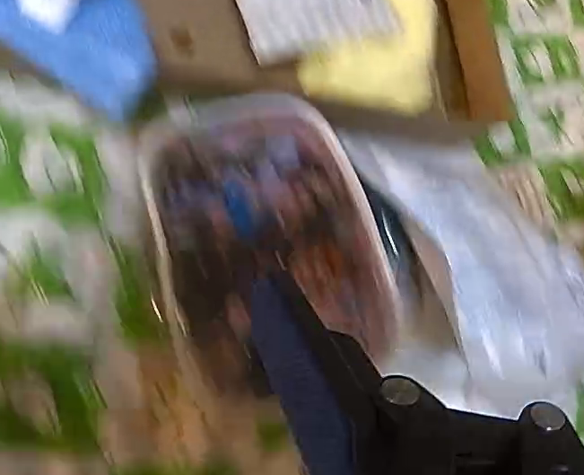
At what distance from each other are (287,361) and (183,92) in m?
0.119

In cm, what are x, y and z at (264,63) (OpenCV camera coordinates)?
(-1.0, -6.9, 21.6)

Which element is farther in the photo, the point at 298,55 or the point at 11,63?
the point at 298,55

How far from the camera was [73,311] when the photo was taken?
0.159 m

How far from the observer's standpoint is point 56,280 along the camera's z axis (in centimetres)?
15.8

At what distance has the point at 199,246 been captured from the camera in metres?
0.168

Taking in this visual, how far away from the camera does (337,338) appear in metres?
0.099

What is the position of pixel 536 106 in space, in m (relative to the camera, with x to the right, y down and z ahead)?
(0.148, -0.066, 0.297)

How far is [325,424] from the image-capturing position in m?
0.086

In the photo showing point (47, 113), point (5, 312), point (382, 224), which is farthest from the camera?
point (382, 224)

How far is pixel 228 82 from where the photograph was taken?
0.179m

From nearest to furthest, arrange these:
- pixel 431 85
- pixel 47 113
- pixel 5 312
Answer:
pixel 5 312, pixel 47 113, pixel 431 85

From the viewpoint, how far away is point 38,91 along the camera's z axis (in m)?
0.174

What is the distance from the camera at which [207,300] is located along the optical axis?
0.164 metres

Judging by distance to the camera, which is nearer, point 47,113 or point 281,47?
point 47,113

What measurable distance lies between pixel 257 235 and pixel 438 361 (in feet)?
0.332

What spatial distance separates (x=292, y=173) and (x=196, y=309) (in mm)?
53

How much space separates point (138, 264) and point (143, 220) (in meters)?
0.016

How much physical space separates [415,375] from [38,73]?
0.182 m

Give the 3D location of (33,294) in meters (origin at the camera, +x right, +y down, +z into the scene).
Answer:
(-0.076, 0.019, 0.153)

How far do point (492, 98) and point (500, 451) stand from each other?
0.620 ft

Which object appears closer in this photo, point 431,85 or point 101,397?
point 101,397

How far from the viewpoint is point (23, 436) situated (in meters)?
0.142
